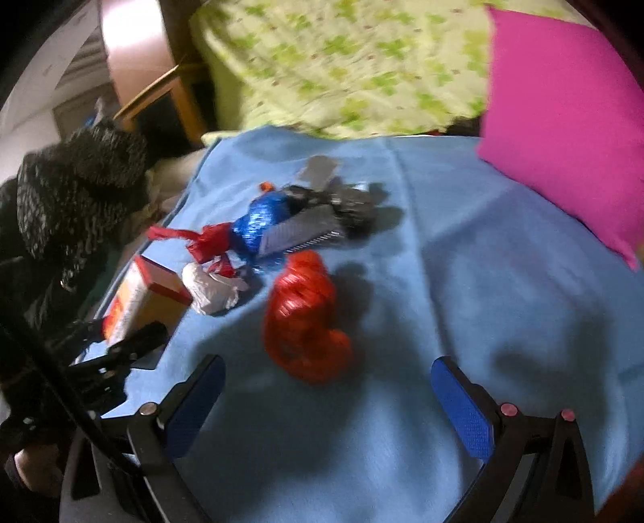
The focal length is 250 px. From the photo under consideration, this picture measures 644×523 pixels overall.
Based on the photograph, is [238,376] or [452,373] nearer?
[452,373]

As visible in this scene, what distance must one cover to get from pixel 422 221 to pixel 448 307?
0.122 metres

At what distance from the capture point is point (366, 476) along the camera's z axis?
12.1 cm

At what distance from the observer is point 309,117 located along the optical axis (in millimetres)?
650

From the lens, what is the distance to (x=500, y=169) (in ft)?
1.120

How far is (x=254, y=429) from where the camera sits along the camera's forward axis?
6.23 inches

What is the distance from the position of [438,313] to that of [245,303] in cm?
18.4

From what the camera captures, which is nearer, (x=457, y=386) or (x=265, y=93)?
(x=457, y=386)

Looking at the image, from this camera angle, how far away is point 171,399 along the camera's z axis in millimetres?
68

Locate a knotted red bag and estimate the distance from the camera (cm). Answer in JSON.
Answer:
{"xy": [201, 241], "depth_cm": 25.1}

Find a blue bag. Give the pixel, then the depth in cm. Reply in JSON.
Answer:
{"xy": [258, 225], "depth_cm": 24.6}

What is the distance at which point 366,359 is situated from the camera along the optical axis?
0.177 metres

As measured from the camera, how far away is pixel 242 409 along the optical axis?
17.0cm

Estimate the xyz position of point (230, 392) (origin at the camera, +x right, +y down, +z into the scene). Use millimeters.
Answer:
(-80, 90, 182)

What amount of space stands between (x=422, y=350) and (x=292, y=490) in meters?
0.137

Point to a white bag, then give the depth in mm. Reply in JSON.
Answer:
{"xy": [213, 290], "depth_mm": 232}

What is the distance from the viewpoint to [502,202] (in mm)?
263

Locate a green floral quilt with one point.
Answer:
(342, 60)

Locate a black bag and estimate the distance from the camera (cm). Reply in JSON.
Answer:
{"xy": [354, 205], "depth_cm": 25.3}

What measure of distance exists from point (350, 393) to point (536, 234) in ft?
0.960

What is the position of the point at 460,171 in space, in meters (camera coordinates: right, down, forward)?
(0.229, -0.191, 0.345)

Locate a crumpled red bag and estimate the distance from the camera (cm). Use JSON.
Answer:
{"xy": [302, 318], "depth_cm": 17.1}

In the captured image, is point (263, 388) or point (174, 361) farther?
point (174, 361)
